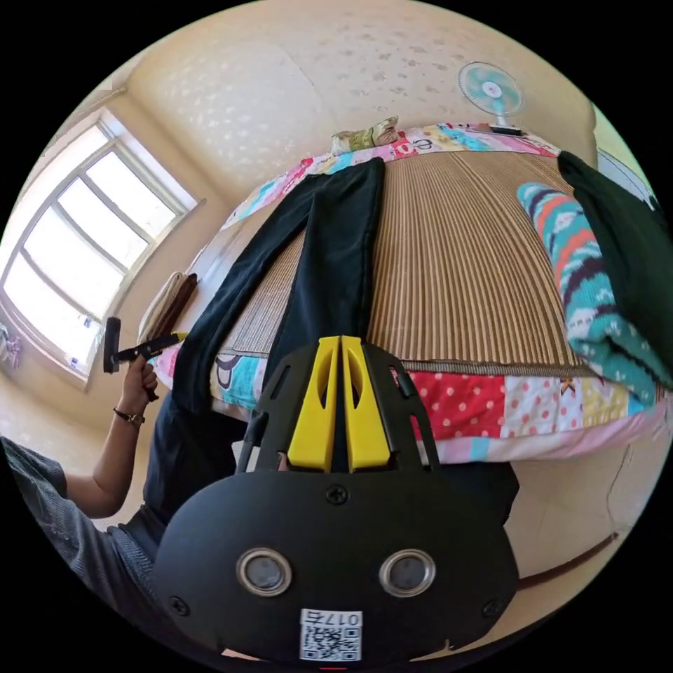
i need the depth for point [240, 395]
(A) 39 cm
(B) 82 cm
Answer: A
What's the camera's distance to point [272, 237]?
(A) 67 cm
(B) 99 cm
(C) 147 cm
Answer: A
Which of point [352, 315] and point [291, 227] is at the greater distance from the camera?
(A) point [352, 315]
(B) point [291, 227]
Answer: B
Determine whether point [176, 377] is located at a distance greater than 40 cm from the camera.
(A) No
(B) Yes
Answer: B
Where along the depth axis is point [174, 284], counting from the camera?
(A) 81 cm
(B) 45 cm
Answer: A
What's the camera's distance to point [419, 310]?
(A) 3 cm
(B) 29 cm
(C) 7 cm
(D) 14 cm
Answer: B
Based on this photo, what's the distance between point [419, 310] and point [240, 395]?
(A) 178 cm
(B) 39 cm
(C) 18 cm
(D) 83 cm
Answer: B
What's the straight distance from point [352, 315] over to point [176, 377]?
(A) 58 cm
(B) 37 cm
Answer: A
